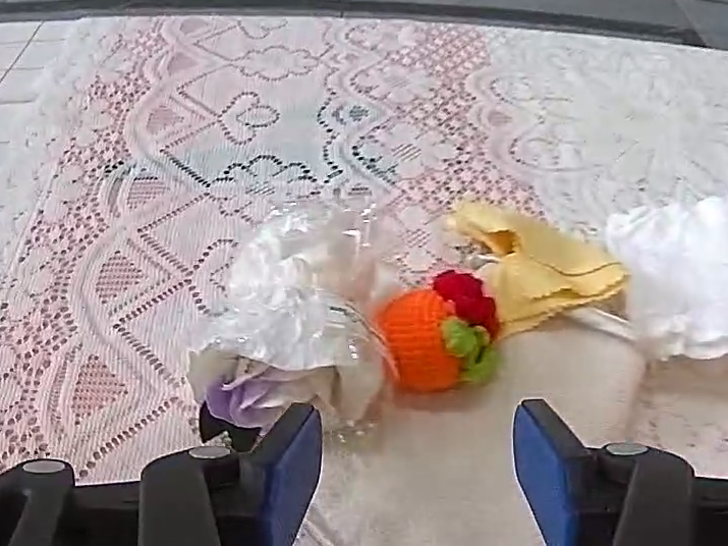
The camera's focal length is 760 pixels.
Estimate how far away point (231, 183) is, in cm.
42.1
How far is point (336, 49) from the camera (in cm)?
54.5
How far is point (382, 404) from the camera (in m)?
0.306
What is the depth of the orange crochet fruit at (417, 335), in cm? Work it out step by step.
Actual size: about 4.1 cm
Edge pixels: (410, 291), (428, 392)
Size in pixels = sqrt((428 - 410)^2 + (392 - 291)^2) = 103 px
Distance from the camera = focal length * actual size / size in pixels = 760 * 4.1 / 103 = 30.3 cm
